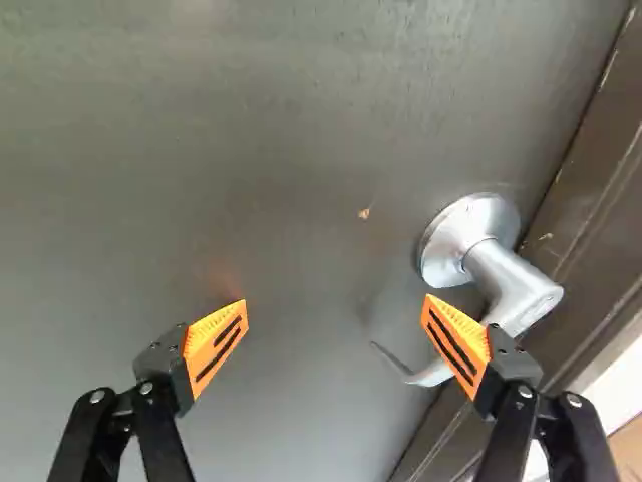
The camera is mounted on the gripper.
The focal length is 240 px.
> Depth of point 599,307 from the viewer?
approximately 17.0 cm
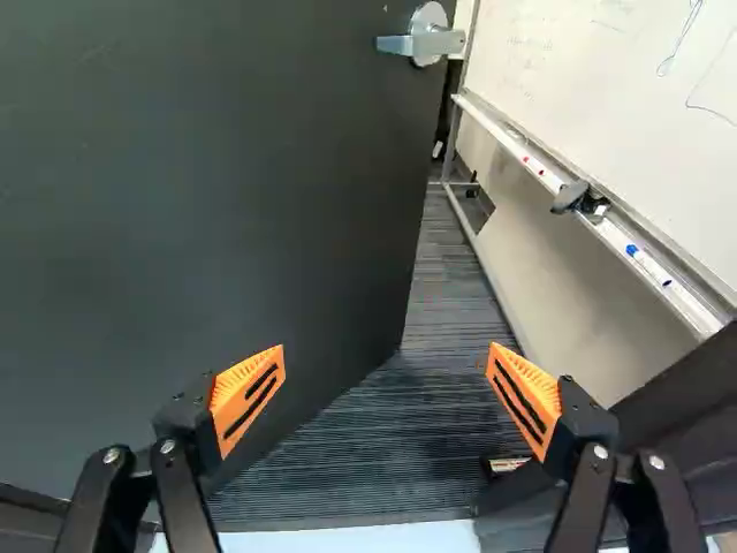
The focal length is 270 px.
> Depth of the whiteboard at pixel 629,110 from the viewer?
approximately 62.8 cm
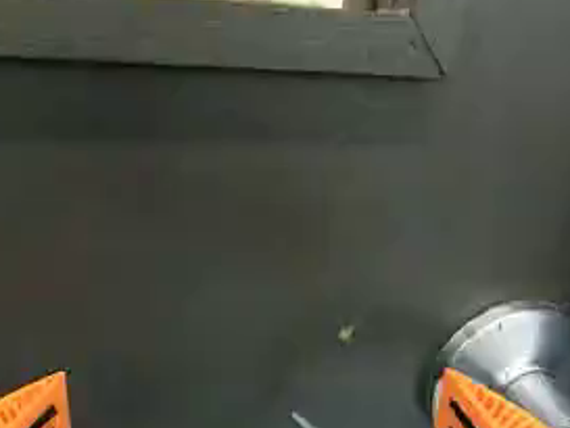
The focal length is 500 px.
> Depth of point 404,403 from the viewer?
approximately 25.5 cm
